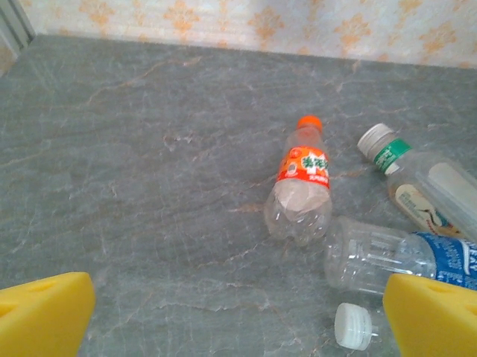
- Measuring distance in pixels from the image's bottom edge, which of the white cap at (x=353, y=326) or the orange-cap bottle at (x=297, y=211) is closer? Return JSON.
- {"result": "the white cap"}
- A stop to keep the white cap at (x=353, y=326) from being dragged toward the gripper should go on which side of the white cap at (x=353, y=326), right or left, in the camera's view? Return JSON.
- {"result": "left"}
- If the orange-cap bottle at (x=297, y=211) were removed, would the number of items to the left of the gripper, from the camera's view, go down? Return JSON.
- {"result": "no"}
- Moving the white cap at (x=353, y=326) away from the photo's centre by pushing: which side is the pusher on, right or left? Return JSON.
- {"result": "left"}
